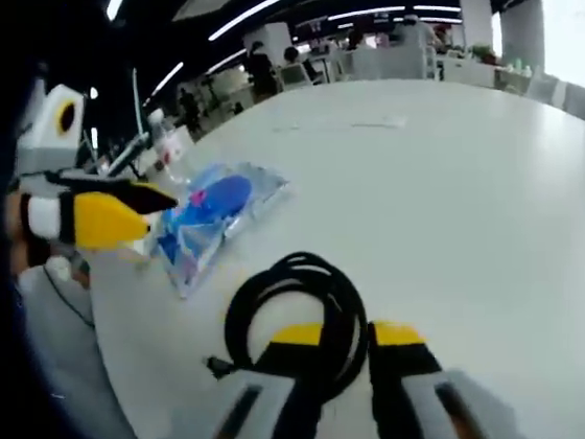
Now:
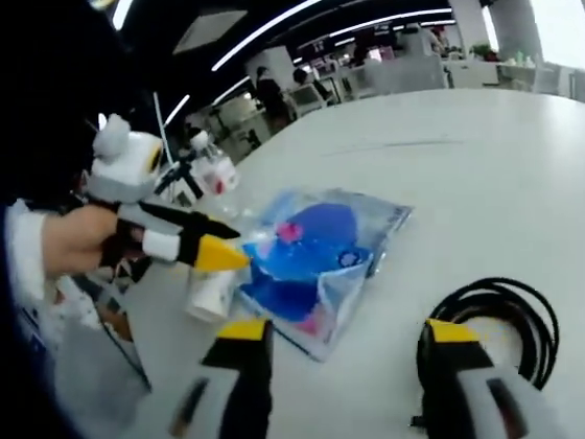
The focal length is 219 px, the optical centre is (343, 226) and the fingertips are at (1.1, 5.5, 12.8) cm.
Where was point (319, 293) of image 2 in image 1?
[179, 241]
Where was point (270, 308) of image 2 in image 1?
[169, 256]
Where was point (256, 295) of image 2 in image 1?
[165, 245]
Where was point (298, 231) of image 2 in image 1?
[203, 197]
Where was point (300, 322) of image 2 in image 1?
[179, 266]
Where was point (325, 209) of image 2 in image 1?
[232, 180]
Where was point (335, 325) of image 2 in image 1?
[195, 271]
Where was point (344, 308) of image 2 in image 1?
[204, 258]
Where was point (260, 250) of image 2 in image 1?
[175, 211]
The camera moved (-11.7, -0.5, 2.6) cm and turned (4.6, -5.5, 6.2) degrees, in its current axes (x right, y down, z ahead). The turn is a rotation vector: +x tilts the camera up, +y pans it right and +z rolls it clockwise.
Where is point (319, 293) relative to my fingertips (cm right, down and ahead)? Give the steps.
Match in image 1: (179, 241)
Lens distortion: too large to triangulate
Depth by eye ≈ 14.8 cm
Right of the camera ≈ -1.7 cm
Down from the camera ≈ 4.7 cm
Offset = (right, down, depth) - fingertips = (-1.7, 4.7, 14.8) - (1.1, 5.5, 12.8) = (-2.8, -0.8, 2.0) cm
Between the fingers? no
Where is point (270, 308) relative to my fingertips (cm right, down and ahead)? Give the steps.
Match in image 1: (169, 256)
Lens distortion: too large to triangulate
Depth by eye ≈ 20.1 cm
Right of the camera ≈ -7.4 cm
Down from the camera ≈ 8.3 cm
Offset = (right, down, depth) - fingertips = (-7.4, 8.3, 20.1) - (1.1, 5.5, 12.8) = (-8.5, 2.8, 7.3) cm
Between the fingers? no
